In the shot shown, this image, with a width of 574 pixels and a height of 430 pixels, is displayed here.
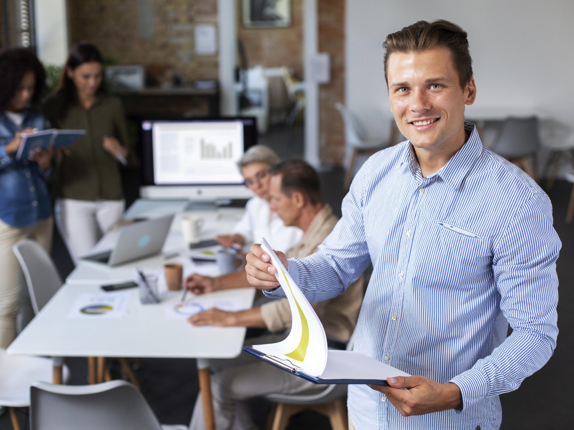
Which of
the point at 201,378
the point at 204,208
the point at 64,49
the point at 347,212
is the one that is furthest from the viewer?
the point at 64,49

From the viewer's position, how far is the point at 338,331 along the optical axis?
2208 millimetres

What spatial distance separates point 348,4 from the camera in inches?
304

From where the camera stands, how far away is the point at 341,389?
2083 millimetres

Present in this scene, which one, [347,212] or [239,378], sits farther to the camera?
[239,378]

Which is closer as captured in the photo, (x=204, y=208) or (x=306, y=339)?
(x=306, y=339)

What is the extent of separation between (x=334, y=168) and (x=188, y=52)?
2581 millimetres

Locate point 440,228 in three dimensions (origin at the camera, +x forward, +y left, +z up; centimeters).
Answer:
(121, -31, -3)

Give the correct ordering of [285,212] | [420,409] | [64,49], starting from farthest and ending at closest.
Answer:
1. [64,49]
2. [285,212]
3. [420,409]

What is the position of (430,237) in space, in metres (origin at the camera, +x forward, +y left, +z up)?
(1.22, -0.29, -0.05)

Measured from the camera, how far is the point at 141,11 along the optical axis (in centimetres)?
823

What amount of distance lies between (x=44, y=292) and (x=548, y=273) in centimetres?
211

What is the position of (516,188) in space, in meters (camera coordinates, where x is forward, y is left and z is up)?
(1.14, -0.44, 0.05)

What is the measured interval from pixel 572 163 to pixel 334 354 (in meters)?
7.49

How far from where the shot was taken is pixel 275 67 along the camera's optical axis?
1205 centimetres

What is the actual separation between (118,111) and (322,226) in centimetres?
174

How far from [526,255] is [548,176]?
24.0ft

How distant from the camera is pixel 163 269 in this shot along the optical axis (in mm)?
2627

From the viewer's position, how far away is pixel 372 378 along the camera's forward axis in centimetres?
107

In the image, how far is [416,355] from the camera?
1275mm

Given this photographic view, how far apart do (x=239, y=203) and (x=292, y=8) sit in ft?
26.1

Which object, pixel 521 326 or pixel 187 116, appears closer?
pixel 521 326

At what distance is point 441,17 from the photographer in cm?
757
